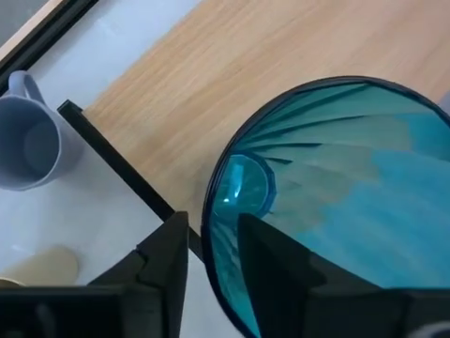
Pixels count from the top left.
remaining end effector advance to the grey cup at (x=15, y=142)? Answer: 0.251 meters in the pointing direction.
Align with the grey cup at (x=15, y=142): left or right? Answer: Going by the photo, left.
